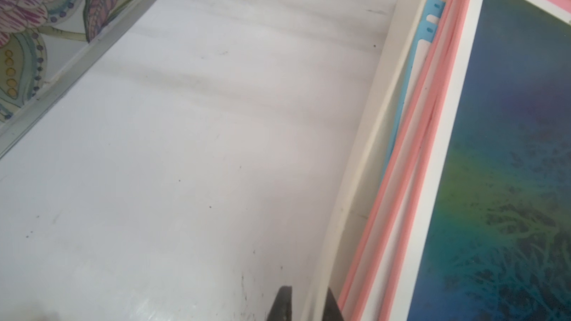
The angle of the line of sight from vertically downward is 12 deg.
